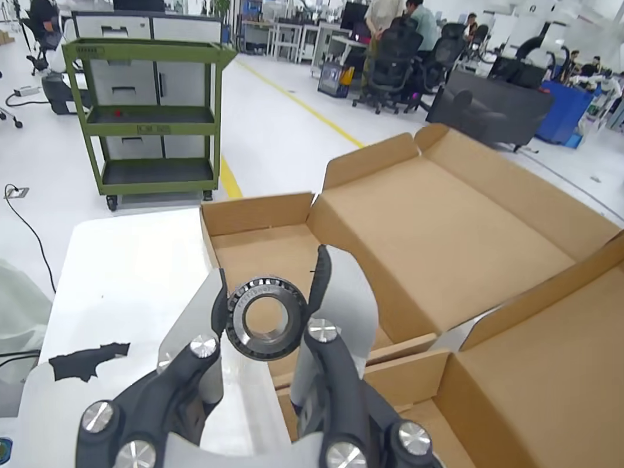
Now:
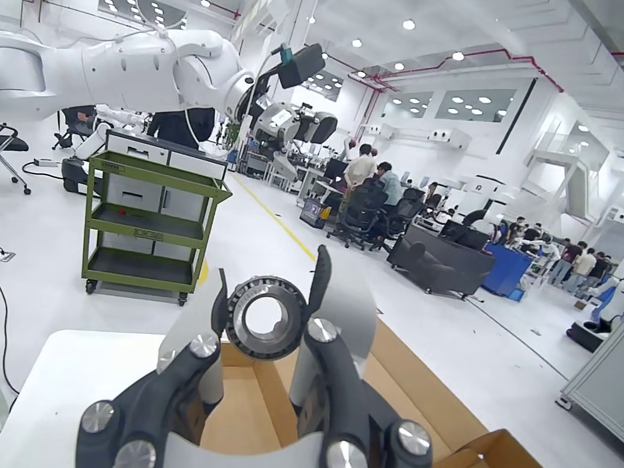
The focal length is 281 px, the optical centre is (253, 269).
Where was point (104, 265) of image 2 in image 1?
[118, 178]
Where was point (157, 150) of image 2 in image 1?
[135, 21]
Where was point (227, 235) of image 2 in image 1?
[239, 126]
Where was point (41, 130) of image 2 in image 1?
[13, 58]
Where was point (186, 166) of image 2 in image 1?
[174, 34]
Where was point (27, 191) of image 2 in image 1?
[19, 124]
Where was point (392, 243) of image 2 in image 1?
[431, 99]
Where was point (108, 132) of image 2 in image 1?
[74, 13]
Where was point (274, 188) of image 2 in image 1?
[281, 62]
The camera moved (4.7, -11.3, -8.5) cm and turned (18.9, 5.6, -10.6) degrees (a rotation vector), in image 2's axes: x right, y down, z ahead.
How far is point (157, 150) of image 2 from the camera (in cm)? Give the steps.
In image 1: (135, 21)
Lens distortion: too large to triangulate
Depth ≈ 159.1 cm
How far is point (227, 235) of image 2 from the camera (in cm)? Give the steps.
In image 1: (239, 126)
Lens distortion: small
With the camera's turn undone = (239, 126) rotated by (-18.9, -5.6, 10.6) degrees = (230, 226)
Shift in y = 226 - 235 = -9 px, too small to triangulate
Depth ≈ 285.1 cm
